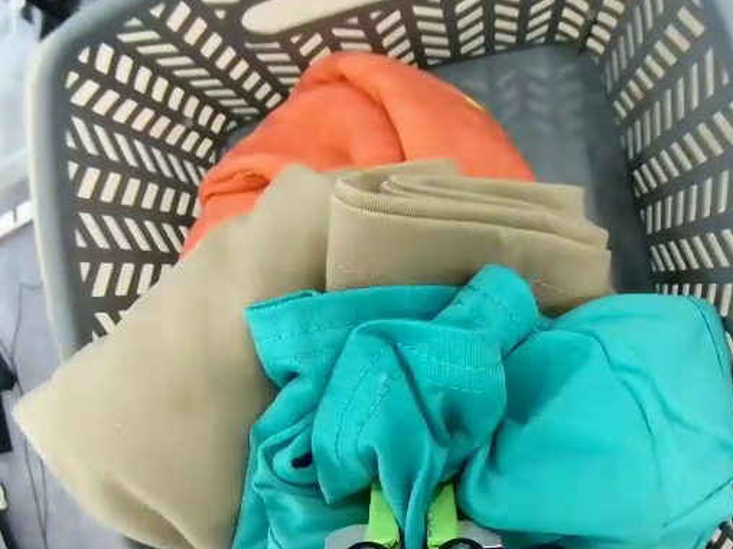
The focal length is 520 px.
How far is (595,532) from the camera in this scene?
0.102m

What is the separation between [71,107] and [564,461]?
199mm

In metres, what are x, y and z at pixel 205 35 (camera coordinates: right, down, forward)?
(-0.062, -0.093, 0.181)

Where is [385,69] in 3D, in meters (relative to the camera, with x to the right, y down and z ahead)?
(0.006, -0.077, 0.185)

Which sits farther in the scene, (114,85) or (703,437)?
(114,85)

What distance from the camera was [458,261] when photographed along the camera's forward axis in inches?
5.35

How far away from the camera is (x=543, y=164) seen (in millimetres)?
236

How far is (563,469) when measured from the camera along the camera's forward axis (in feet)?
0.352

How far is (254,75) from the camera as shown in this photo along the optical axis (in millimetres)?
220

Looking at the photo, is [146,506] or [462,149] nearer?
[146,506]

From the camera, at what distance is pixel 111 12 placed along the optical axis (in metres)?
0.153

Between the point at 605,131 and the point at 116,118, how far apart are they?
0.723 ft

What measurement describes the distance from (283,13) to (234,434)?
14.9 cm

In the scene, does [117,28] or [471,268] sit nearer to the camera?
[471,268]

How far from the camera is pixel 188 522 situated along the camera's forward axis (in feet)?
0.418

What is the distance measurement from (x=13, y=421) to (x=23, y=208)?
26.29 inches

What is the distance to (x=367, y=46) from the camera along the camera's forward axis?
0.708 ft

